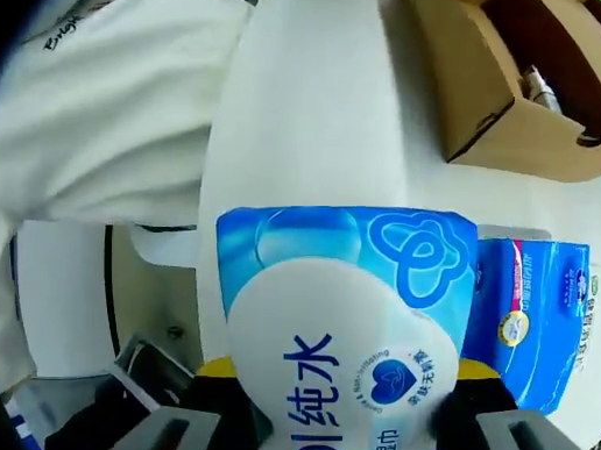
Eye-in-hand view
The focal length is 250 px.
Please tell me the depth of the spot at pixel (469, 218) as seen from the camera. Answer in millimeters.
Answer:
About 147 millimeters
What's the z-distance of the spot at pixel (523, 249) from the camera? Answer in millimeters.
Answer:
About 82 millimeters
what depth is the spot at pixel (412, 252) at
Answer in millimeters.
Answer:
About 63 millimeters
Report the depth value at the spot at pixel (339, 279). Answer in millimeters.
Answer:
About 62 millimeters
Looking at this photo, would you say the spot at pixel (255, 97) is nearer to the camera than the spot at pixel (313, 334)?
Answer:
No
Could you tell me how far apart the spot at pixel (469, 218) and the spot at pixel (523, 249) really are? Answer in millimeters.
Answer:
About 68 millimeters
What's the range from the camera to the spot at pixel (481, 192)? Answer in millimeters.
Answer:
About 148 millimeters
